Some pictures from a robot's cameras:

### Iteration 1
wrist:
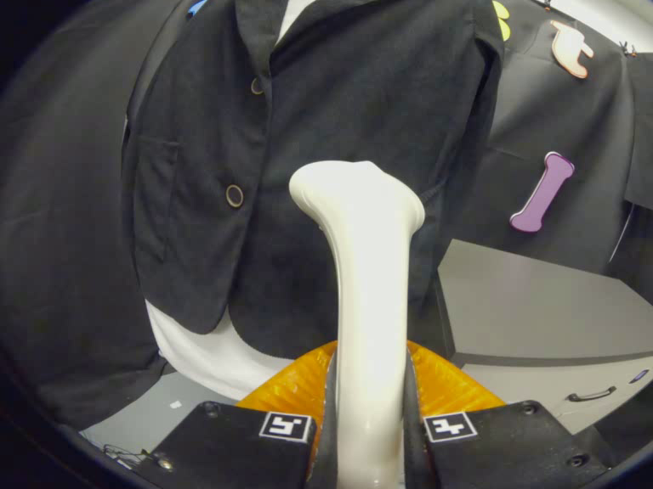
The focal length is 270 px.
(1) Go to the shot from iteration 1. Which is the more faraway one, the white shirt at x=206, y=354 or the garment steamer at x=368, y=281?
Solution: The white shirt.
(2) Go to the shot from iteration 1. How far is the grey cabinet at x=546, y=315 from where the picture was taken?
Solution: Roughly 216 mm.

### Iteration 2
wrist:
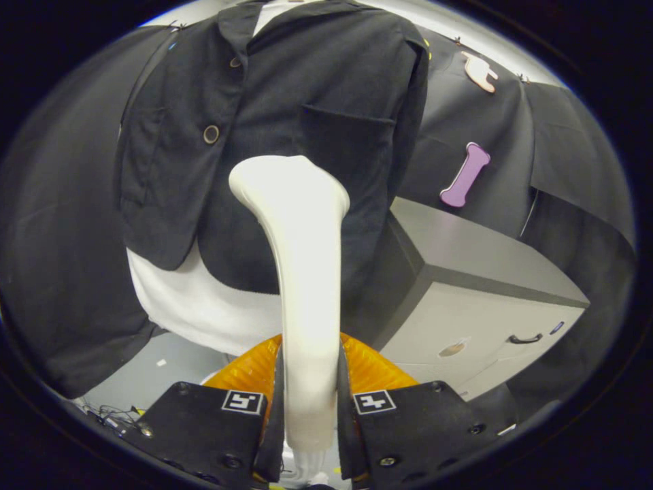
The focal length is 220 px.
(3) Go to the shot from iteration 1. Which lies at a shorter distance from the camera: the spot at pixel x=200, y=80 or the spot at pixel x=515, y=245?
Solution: The spot at pixel x=200, y=80.

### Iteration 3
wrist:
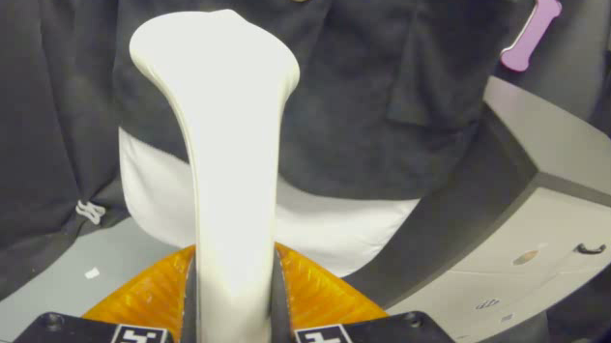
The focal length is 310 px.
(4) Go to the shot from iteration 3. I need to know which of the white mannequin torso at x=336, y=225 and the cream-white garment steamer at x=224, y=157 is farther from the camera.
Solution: The white mannequin torso.

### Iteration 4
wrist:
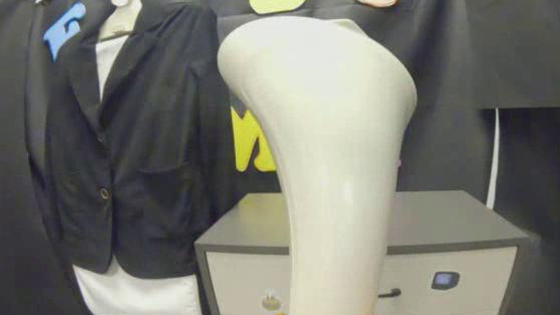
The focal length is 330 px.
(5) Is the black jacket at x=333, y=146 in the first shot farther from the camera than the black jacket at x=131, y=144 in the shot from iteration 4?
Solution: No.
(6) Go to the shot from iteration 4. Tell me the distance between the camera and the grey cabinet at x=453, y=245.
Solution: Roughly 410 mm.
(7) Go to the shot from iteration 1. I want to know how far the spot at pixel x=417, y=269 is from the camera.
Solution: Roughly 263 mm.
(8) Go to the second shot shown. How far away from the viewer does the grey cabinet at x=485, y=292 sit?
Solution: Roughly 157 mm.
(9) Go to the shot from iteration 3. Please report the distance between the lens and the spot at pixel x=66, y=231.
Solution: Roughly 1149 mm.
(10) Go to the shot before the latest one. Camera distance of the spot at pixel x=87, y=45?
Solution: Roughly 240 mm.
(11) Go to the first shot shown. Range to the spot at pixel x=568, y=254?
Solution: Roughly 644 mm.
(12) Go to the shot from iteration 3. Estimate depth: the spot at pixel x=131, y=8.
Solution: Roughly 209 mm.
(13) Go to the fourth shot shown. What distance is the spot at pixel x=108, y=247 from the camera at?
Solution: Roughly 581 mm.
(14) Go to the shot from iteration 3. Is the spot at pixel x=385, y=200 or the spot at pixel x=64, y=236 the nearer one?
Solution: The spot at pixel x=385, y=200.
